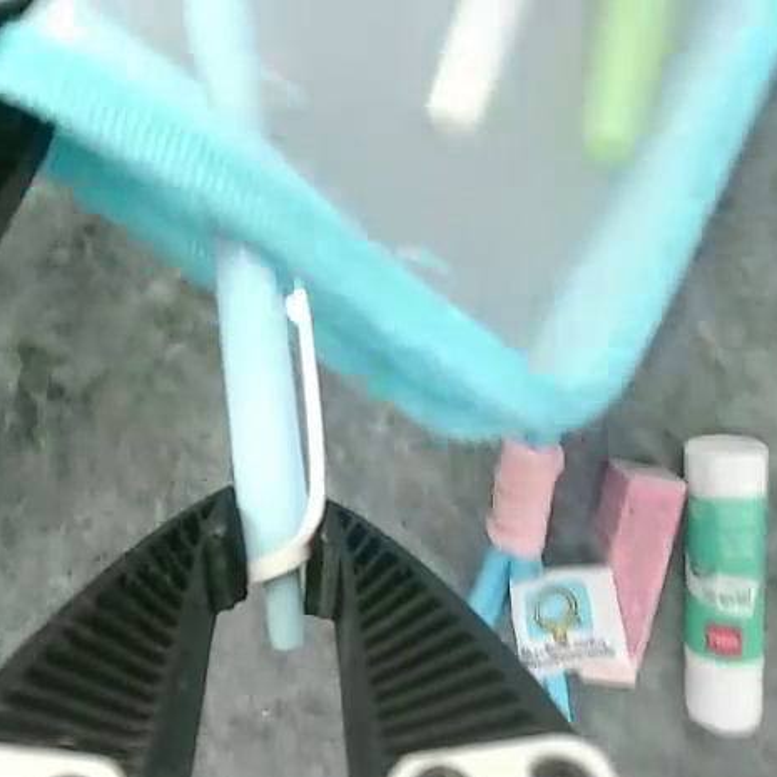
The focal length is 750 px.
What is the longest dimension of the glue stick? 8.4 centimeters.
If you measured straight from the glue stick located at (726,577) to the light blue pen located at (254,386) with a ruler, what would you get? 14.9 centimeters.
